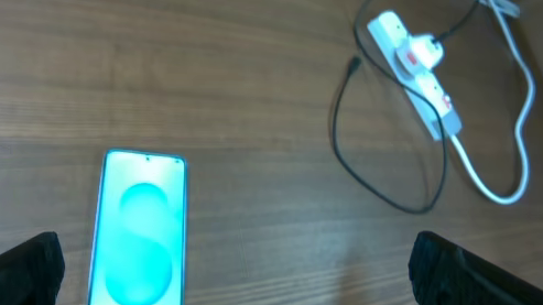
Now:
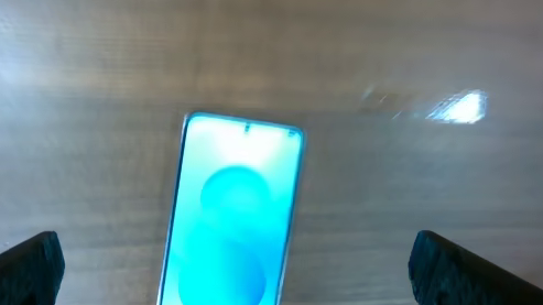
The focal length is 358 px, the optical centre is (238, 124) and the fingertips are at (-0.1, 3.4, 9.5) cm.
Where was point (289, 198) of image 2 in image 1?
[182, 205]
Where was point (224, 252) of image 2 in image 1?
[139, 248]
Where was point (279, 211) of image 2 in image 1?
[176, 215]
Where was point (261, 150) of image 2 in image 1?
[159, 172]
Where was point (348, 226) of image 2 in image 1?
[226, 226]
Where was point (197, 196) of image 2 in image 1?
[117, 206]
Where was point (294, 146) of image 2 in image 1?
[180, 169]
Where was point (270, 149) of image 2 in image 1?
[164, 171]
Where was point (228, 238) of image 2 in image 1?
[142, 236]
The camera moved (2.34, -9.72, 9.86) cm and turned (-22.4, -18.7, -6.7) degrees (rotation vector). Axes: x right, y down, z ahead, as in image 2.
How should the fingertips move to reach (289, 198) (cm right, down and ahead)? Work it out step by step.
Same point in image 1: (182, 205)
Lens distortion: small
Without the rotation = (182, 205) rotated by (22.4, 18.7, 6.7) degrees = (300, 62)
Disparity in y = 62 - 198 = -136 px
Pixels from centre = 62 - 124 = -62 px
Depth = (focal length * move down - pixels from centre * move ahead) / disparity = (358 * (-9.72) - (-62) * 9.86) / (-136) = (-3479.76 - (-611.32)) / (-136) = -2868.44 / (-136) = 21.1 cm
Right of the camera = (x - centre x) * depth / focal length = (289 - 238) * 21.1 / 358 = 3.0 cm
Down from the camera = (y - centre y) * depth / focal length = (198 - 124) * 21.1 / 358 = 4.4 cm
Offset = (right, down, depth) - fingertips = (3.0, 4.4, 21.1) - (-0.1, 3.4, 9.5) = (3.1, 1.0, 11.6) cm
Would the fingertips close on that exact spot? no
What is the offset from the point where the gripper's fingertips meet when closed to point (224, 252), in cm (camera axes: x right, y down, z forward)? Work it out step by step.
Same point in image 1: (139, 248)
Lens distortion: small
Without the rotation = (139, 248) rotated by (22.4, 18.7, 6.7) degrees = (257, 96)
Disparity in y = 96 - 252 = -156 px
Pixels from centre = 96 - 124 = -28 px
Depth = (focal length * move down - pixels from centre * move ahead) / disparity = (358 * (-9.72) - (-28) * 9.86) / (-156) = (-3479.76 - (-276.08)) / (-156) = -3203.68 / (-156) = 20.5 cm
Right of the camera = (x - centre x) * depth / focal length = (224 - 238) * 20.5 / 358 = -0.8 cm
Down from the camera = (y - centre y) * depth / focal length = (252 - 124) * 20.5 / 358 = 7.3 cm
Offset = (right, down, depth) - fingertips = (-0.8, 7.3, 20.5) - (-0.1, 3.4, 9.5) = (-0.7, 3.9, 11.0) cm
Would the fingertips close on that exact spot? no
